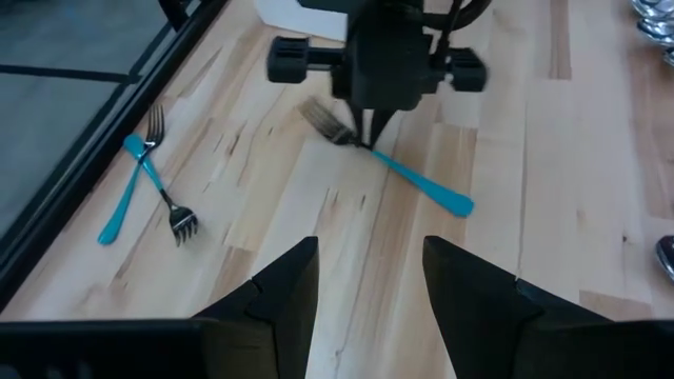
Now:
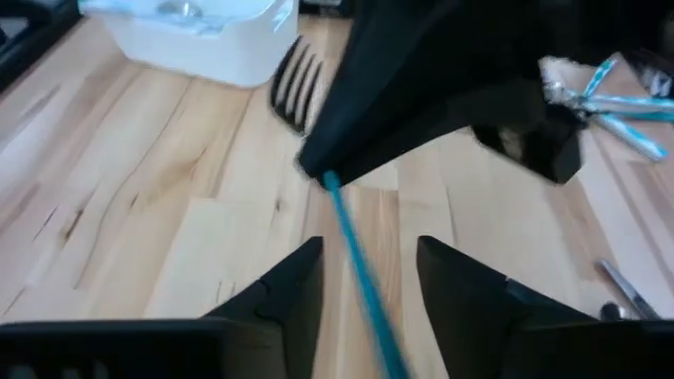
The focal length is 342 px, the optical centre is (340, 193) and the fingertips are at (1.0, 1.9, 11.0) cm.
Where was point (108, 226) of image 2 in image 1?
[255, 147]
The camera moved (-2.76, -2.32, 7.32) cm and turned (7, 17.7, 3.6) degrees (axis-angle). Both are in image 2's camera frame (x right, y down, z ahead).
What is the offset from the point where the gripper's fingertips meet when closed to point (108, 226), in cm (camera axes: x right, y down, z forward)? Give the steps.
In image 1: (255, 147)
Lens distortion: small
Without the rotation = (255, 147) rotated by (-7, -17.7, -3.6) degrees = (129, 196)
Disparity in y = 196 − 226 = -30 px
Pixels from centre = 196 − 193 = 3 px
Depth = (focal length × move down − pixels from centre × move ahead) ÷ disparity = (342 × (-2.32) − 3 × 7.32) ÷ (-30) = (-793.44 − 21.96) ÷ (-30) = -815.4 ÷ (-30) = 27.2 cm
Right of the camera ≈ -18.6 cm
Down from the camera ≈ 2.7 cm
From the fingertips = (right, down, depth) − fingertips = (-18.6, 2.7, 27.2) − (1.0, 1.9, 11.0) = (-19.6, 0.8, 16.2) cm
Would the fingertips close on that exact spot? no
